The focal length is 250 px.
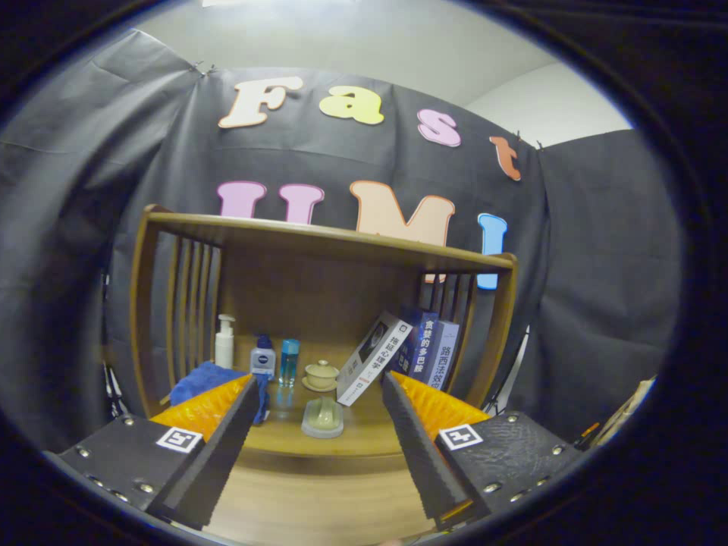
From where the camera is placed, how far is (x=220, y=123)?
1.900 ft

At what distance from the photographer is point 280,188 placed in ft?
2.085

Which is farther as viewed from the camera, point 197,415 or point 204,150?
point 204,150

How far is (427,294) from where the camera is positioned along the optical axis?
69.0 centimetres

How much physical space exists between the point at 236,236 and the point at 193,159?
511mm

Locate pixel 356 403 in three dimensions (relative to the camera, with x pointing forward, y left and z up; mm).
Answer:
(498, 5, -343)

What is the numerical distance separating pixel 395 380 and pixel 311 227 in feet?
0.707

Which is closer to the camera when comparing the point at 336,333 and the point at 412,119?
the point at 336,333

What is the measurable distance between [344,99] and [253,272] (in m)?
0.796

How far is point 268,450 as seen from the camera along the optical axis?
0.273m

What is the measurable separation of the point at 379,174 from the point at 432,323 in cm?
52.2

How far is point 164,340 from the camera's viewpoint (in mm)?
530

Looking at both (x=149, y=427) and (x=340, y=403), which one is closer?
(x=149, y=427)

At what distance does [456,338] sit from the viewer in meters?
0.443

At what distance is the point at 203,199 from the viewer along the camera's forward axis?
58.0cm

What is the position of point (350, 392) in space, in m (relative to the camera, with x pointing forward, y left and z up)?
(0.473, 0.020, -0.291)

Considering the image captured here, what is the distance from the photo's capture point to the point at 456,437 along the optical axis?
0.066m

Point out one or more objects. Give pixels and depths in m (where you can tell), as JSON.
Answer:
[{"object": "small dark blue bottle", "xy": [262, 358], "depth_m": 0.519}, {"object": "saucer", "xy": [321, 387], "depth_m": 0.517}, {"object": "blue cloth", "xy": [202, 379], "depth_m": 0.355}, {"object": "wooden cabinet", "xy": [327, 246]}, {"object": "white pump bottle", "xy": [224, 343], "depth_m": 0.482}, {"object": "lighter wooden panel", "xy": [319, 500]}]
